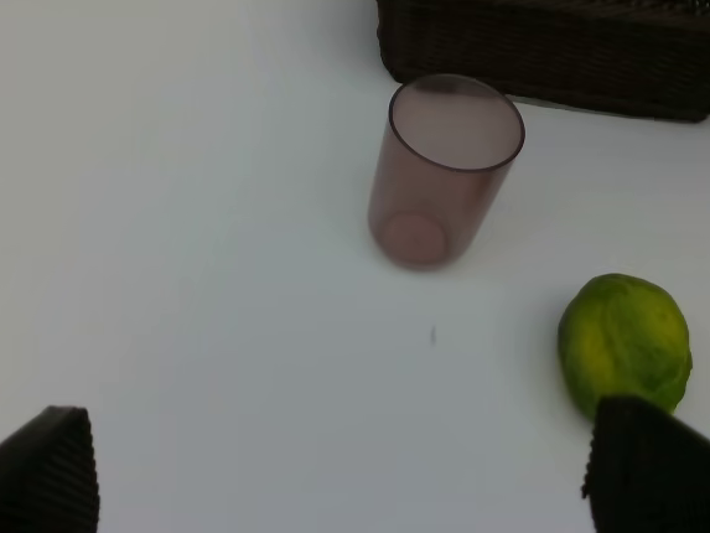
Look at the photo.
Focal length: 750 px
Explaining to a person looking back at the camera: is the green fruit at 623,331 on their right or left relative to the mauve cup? Left.
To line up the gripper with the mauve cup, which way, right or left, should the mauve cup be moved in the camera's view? Left.
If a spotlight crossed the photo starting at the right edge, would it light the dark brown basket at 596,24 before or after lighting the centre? Before.
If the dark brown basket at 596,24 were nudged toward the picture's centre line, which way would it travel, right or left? Left.
